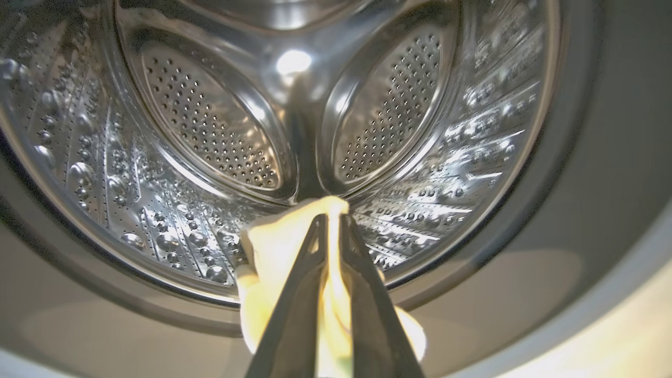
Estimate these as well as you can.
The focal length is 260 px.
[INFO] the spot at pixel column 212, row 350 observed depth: 193 millimeters
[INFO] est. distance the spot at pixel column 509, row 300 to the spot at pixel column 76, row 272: 278 millimeters
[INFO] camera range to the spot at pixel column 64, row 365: 135 millimeters
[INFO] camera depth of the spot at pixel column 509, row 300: 129 millimeters
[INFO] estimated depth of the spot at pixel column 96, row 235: 196 millimeters
